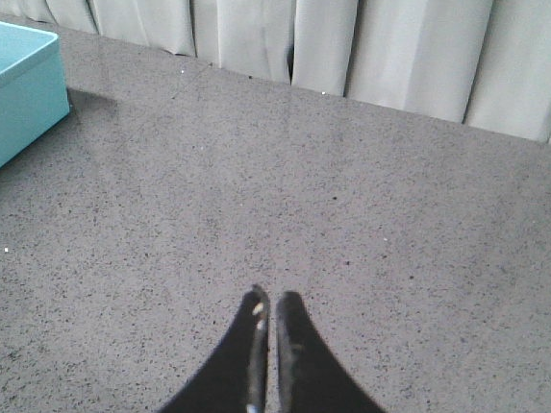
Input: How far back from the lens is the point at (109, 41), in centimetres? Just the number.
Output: 76.9
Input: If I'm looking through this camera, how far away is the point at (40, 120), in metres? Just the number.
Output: 0.567
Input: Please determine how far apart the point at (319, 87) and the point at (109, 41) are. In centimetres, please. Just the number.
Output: 36.1
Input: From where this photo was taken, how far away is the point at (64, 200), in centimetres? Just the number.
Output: 50.5
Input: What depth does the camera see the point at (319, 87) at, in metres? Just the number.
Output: 0.681
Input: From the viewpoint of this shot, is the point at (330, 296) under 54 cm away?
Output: Yes.
